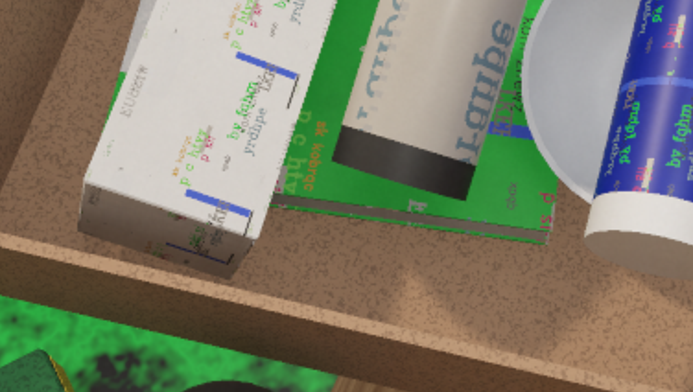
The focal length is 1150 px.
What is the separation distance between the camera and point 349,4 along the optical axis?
53.0 cm

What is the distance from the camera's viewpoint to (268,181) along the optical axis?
45.0 centimetres

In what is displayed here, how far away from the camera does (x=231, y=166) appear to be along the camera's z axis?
1.470ft

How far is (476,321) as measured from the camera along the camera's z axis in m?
0.490

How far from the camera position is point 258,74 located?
1.518ft

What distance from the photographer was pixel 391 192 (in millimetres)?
493

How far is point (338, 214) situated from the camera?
50.7 cm

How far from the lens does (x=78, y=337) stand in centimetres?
50.1

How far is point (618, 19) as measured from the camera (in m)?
0.507
